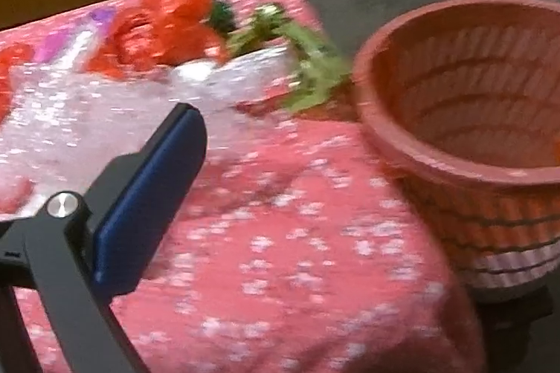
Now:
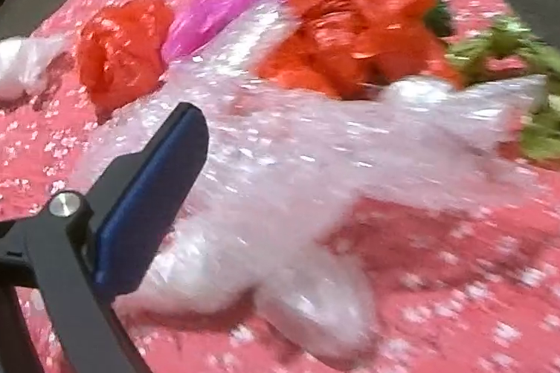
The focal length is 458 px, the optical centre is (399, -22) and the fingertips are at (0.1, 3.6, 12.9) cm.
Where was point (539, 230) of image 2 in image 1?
[291, 165]
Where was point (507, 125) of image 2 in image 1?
[259, 87]
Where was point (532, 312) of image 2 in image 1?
[281, 226]
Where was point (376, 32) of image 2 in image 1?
[161, 33]
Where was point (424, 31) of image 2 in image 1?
[204, 28]
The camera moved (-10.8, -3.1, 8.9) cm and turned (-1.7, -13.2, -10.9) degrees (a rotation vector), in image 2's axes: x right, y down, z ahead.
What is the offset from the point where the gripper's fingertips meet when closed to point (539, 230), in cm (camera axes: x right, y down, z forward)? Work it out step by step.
Same point in image 1: (291, 165)
Lens distortion: too large to triangulate
Depth ≈ 22.3 cm
Right of the camera ≈ 8.0 cm
Down from the camera ≈ 14.4 cm
Offset = (right, down, depth) - fingertips = (8.0, 14.4, 22.3) - (0.1, 3.6, 12.9) = (7.9, 10.8, 9.4) cm
Is that point where the fingertips would close? no
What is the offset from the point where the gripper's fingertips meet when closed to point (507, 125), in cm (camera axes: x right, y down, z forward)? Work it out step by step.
Same point in image 1: (259, 87)
Lens distortion: too large to triangulate
Depth ≈ 25.5 cm
Right of the camera ≈ 6.4 cm
Down from the camera ≈ 8.7 cm
Offset = (right, down, depth) - fingertips = (6.4, 8.7, 25.5) - (0.1, 3.6, 12.9) = (6.3, 5.1, 12.6) cm
Is that point where the fingertips would close? no
